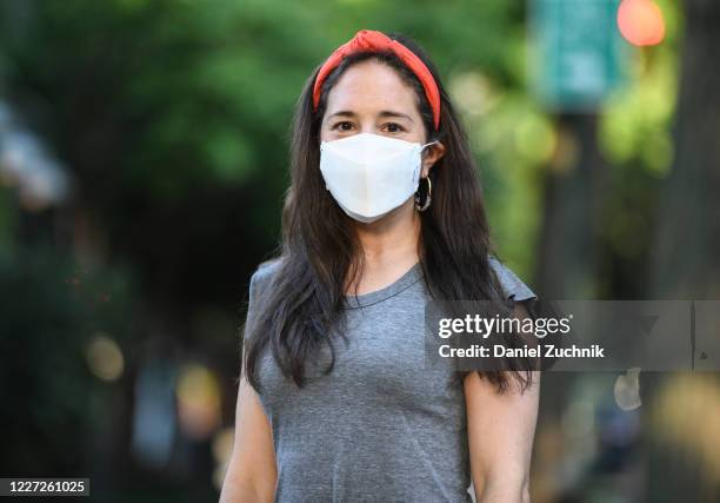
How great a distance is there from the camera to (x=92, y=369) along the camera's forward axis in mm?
20009

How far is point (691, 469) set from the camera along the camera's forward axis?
1227 centimetres

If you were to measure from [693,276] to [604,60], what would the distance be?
5.75m

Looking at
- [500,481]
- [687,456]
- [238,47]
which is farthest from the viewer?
[238,47]

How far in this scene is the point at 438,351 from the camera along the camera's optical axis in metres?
5.25

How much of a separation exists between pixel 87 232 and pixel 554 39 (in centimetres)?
1327

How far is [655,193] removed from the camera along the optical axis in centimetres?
4636

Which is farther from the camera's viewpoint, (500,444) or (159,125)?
(159,125)

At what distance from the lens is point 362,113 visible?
563 centimetres

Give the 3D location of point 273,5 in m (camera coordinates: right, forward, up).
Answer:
(-0.85, 24.27, 2.42)

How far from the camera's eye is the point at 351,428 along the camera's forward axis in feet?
17.0

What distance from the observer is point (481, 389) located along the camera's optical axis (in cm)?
528

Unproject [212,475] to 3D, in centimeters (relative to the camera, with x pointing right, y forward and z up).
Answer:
(-227, 3794, -344)

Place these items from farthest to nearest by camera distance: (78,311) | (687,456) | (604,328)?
(78,311)
(687,456)
(604,328)

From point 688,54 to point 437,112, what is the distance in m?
7.48

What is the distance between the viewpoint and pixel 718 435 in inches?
477

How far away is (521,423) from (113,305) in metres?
14.4

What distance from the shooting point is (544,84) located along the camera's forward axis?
18.6m

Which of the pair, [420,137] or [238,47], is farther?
[238,47]

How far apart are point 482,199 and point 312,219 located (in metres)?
0.40

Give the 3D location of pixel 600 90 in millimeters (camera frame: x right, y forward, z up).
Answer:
(1791, 18366, 1200)

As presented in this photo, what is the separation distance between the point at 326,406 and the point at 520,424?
0.44m

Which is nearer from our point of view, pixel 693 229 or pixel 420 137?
pixel 420 137
